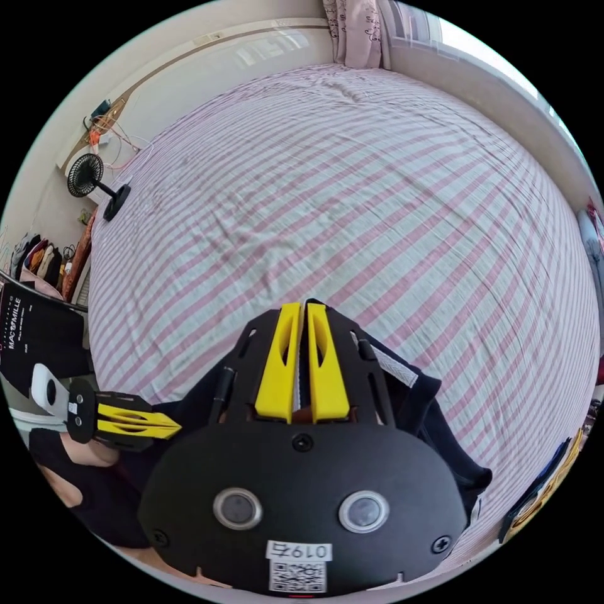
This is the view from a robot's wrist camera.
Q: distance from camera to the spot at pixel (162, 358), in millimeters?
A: 263 mm
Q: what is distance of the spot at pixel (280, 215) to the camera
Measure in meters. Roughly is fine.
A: 0.28 m
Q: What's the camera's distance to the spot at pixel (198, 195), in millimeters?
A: 343 mm
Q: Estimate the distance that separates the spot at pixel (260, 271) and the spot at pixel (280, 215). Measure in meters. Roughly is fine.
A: 0.11 m
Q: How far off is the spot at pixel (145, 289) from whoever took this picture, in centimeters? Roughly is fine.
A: 31 cm
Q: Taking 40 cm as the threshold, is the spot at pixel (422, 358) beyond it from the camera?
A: No
